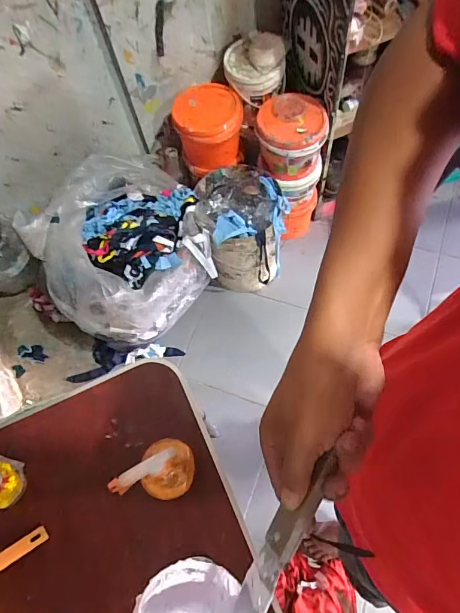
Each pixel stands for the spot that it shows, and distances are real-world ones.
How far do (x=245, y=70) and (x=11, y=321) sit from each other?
1233 millimetres

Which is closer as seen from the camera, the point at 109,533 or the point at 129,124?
the point at 109,533

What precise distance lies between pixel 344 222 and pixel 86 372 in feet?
4.664

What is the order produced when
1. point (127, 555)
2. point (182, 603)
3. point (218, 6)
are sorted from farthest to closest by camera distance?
point (218, 6) → point (127, 555) → point (182, 603)

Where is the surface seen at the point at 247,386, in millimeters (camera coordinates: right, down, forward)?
(63, 290, 1453)

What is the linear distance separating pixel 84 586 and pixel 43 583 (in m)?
0.064

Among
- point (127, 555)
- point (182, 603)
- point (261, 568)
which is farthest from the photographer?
point (127, 555)

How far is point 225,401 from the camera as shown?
4.616ft

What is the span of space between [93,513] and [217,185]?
109.1 cm

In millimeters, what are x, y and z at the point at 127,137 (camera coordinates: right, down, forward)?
(-372, -614, 1529)

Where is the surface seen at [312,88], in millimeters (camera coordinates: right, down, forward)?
(265, -693, 1319)

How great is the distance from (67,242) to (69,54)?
551 mm

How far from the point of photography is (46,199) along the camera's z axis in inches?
63.51

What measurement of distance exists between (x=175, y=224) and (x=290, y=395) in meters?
1.163

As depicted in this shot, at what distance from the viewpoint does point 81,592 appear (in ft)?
2.099

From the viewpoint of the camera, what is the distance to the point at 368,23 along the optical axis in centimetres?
108.8

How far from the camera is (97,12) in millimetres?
1163

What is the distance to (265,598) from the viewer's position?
0.281 m

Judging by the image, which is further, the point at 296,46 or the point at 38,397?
the point at 38,397

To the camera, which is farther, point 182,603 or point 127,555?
point 127,555

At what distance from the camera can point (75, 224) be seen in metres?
1.288

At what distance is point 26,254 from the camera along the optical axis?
156.4 centimetres

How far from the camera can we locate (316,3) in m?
1.086
